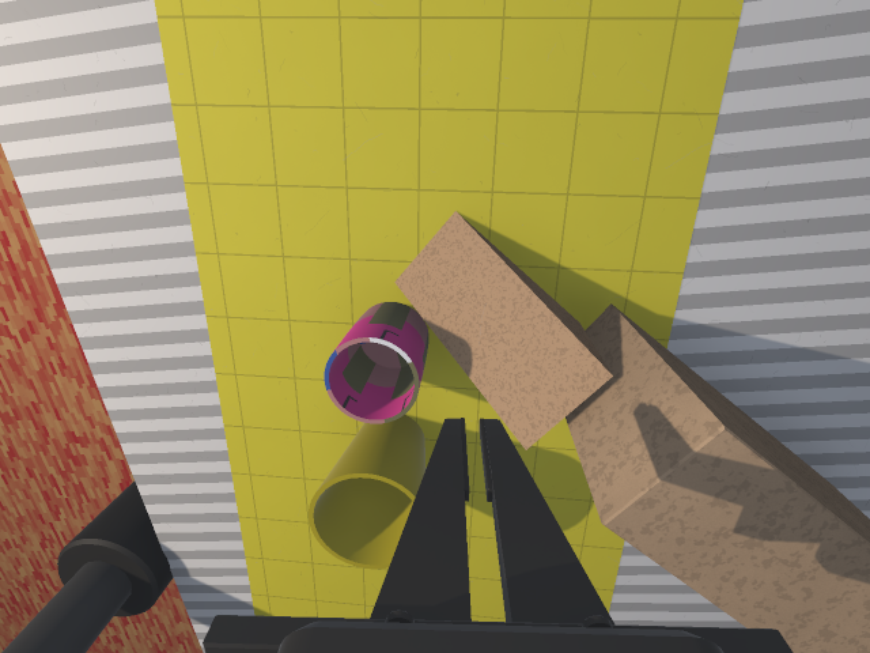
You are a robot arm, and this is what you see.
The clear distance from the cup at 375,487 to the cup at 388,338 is 2.4 cm.
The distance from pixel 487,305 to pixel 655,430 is 11.1 cm.
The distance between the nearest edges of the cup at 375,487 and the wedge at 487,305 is 6.3 cm.
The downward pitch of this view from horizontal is 69°.
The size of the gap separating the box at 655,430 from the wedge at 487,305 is 0.6 cm.
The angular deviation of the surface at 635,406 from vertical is 0°.
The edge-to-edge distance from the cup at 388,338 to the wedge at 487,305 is 0.5 cm.
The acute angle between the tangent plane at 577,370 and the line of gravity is 54°.
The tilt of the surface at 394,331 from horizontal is 90°.
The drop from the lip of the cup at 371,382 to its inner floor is 6.5 cm.
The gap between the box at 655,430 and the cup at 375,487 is 9.2 cm.
